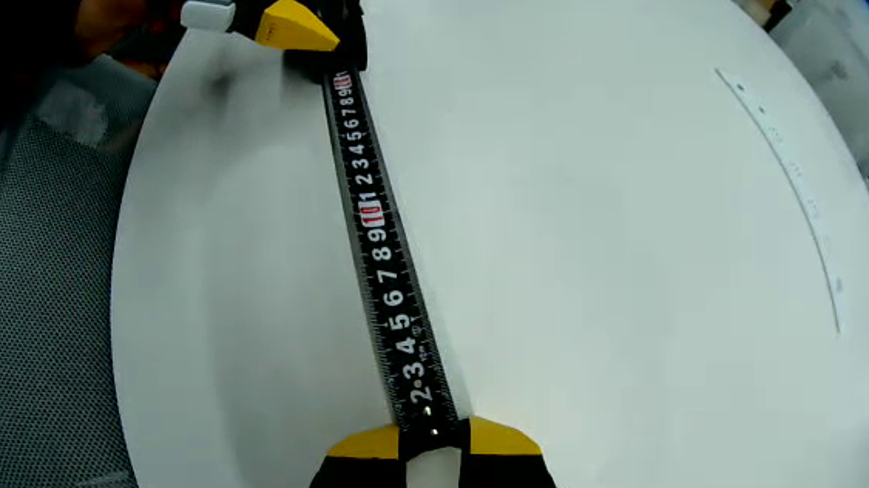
Question: How much is the width of the tape measure seen at (408, 357)? In centimeters, please. A rough figure will do. Write numbers in words.
Answer: Two centimetres

